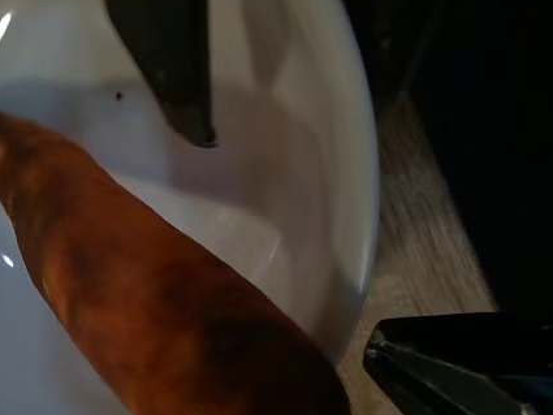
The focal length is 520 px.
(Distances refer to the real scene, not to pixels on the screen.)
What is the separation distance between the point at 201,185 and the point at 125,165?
0.076 feet

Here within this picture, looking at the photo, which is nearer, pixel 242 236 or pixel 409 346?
pixel 409 346

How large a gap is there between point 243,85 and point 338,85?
5.1 centimetres

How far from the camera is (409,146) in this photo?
131 millimetres

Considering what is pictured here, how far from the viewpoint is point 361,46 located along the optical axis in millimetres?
79

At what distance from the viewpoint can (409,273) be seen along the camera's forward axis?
0.455 ft

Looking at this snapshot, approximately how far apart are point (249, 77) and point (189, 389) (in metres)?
0.080

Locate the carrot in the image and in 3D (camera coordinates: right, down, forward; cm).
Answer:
(161,324), at (-1.8, 1.9, 8.1)

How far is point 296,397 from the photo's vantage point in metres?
0.070

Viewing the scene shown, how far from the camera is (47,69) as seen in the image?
0.138 meters

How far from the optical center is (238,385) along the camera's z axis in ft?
0.231

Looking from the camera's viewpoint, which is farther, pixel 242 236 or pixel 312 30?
pixel 242 236

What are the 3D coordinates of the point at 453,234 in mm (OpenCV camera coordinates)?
(44, 7, 134)

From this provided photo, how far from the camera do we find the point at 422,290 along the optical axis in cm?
13.9

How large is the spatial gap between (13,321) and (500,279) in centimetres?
13.0

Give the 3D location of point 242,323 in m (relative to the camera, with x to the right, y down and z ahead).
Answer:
(-0.005, 0.018, 0.079)

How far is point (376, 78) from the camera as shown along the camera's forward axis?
3.18 inches

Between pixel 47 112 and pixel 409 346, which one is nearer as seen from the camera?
pixel 409 346
